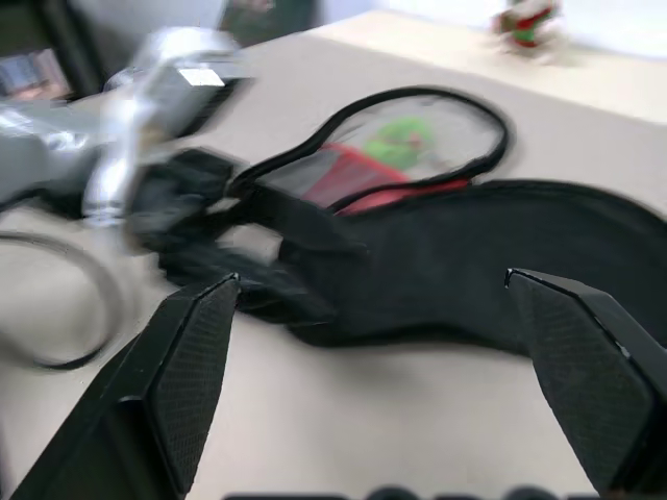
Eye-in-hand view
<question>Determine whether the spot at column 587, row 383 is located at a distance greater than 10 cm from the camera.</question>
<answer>No</answer>
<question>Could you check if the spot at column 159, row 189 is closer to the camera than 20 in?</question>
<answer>Yes</answer>
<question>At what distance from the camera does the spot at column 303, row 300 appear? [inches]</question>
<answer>7.8</answer>
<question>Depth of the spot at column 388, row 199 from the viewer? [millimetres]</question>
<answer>337</answer>
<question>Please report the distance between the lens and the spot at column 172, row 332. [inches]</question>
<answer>2.8</answer>
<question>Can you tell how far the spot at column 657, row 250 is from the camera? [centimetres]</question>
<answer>27.4</answer>
